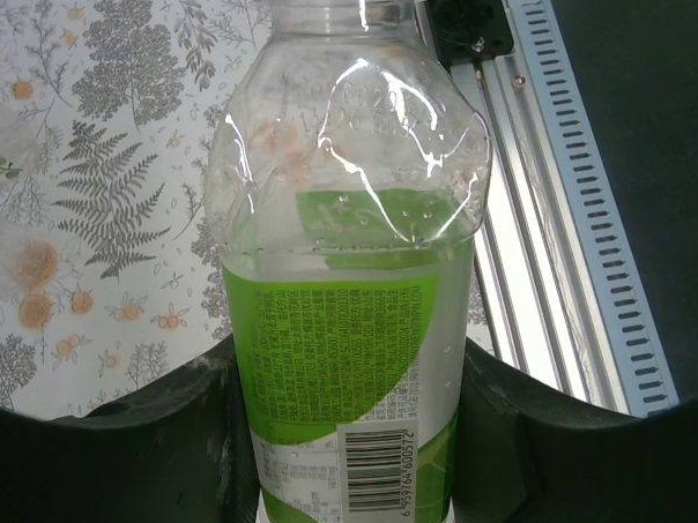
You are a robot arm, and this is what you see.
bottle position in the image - x=351, y=279
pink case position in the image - no pink case in this image
